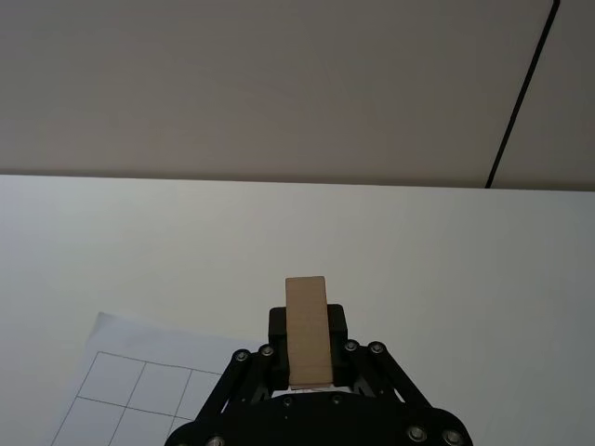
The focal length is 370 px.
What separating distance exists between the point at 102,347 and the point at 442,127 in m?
0.333

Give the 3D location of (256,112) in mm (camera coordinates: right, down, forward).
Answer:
(-36, -101, 333)

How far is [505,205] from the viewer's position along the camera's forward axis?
0.332 meters

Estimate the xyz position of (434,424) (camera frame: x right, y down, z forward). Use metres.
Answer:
(0.039, 0.057, 0.103)

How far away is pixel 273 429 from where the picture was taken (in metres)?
0.103

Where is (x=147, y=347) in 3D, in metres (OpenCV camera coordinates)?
(-0.116, 0.097, 0.284)

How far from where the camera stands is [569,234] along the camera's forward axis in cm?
30.8

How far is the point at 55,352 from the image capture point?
0.286 m

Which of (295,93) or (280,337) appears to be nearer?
(280,337)

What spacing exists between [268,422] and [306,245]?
22.8 centimetres

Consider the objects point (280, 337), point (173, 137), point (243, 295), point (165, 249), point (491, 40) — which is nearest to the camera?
point (280, 337)

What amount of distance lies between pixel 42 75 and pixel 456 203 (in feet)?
1.329

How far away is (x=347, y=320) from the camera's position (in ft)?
0.936

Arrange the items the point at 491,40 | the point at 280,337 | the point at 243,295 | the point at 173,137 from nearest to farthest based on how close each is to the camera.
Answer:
the point at 280,337 → the point at 491,40 → the point at 243,295 → the point at 173,137

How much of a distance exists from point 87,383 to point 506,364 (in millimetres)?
303

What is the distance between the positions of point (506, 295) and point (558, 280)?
0.146 ft

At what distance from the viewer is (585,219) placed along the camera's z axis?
1.033 ft

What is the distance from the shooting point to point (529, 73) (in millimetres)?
269

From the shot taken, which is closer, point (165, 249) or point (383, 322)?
point (383, 322)

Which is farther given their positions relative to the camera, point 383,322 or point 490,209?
point 490,209

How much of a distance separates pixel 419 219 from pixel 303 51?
0.176 metres

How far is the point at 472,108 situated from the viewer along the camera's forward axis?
0.967ft

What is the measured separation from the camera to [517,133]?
0.305 metres
